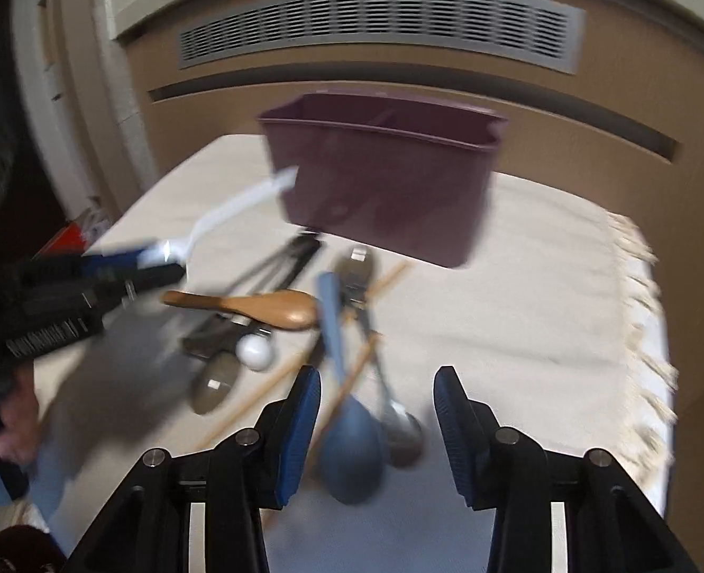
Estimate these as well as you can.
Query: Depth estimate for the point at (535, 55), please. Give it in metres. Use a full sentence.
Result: The range from the camera to the point at (535, 55) is 0.236 m.
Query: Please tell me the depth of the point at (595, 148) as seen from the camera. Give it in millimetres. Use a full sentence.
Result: The depth of the point at (595, 148) is 267 mm.
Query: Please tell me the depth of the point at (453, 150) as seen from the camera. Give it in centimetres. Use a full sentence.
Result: Relative to the camera, the point at (453, 150) sits at a depth of 17.7 cm.
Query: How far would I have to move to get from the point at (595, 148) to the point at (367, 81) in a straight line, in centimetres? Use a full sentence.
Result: The straight-line distance between the point at (595, 148) and the point at (367, 81) is 28.7 cm.
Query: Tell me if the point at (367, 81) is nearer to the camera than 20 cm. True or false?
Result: false
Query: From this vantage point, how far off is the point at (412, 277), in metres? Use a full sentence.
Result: The range from the camera to the point at (412, 277) is 0.245 m.
